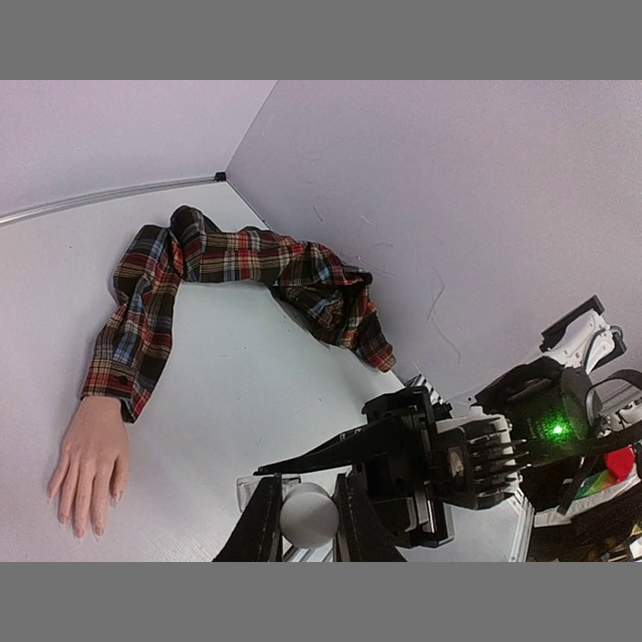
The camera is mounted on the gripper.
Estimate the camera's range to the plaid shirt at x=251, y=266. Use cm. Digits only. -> 61.6
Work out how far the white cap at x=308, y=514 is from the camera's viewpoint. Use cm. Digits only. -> 7.3
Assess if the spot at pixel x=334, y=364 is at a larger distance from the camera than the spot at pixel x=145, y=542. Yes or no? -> yes
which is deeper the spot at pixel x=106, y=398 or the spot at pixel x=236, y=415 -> spot at pixel x=236, y=415
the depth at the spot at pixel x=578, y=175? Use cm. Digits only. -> 44.8
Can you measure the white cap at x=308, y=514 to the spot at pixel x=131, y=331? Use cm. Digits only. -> 44.8
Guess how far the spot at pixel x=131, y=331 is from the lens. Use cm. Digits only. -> 44.0
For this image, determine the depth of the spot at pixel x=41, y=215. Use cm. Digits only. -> 48.3
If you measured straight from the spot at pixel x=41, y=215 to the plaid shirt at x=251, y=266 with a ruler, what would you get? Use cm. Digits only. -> 43.1
